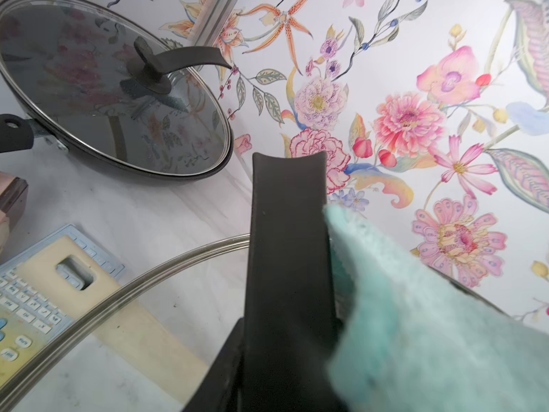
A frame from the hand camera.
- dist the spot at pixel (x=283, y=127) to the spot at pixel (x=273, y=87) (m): 0.094
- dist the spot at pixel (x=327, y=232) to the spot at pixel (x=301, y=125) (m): 0.494
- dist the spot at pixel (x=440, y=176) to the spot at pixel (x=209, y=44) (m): 0.647
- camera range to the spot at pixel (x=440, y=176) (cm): 40.6
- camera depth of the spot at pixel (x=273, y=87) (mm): 571
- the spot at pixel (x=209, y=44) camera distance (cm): 65.3
